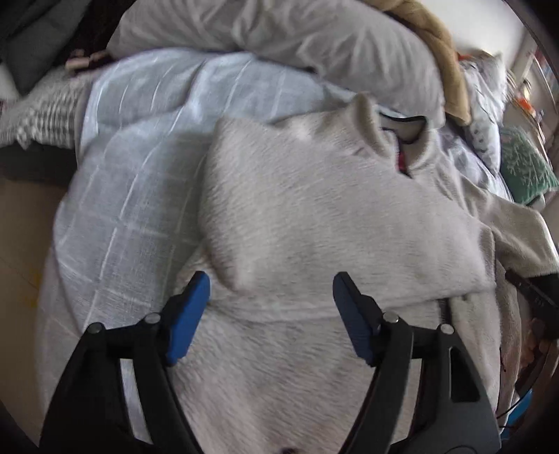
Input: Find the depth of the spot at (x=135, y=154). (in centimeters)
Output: 22.9 cm
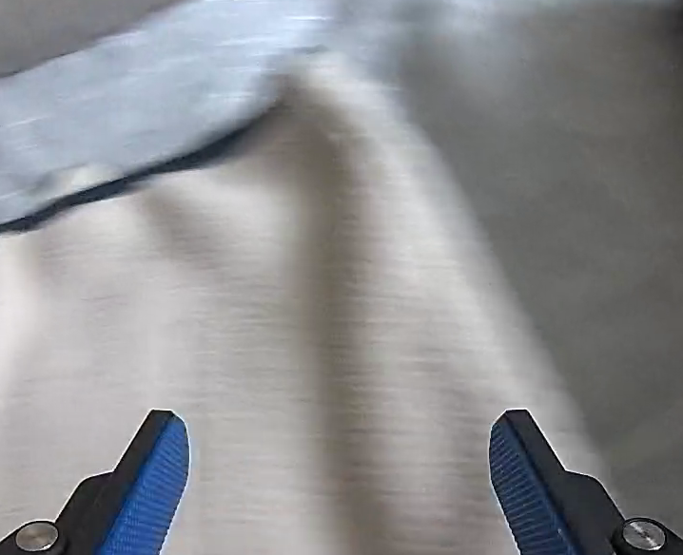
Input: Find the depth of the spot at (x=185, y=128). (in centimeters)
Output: 39.2 cm
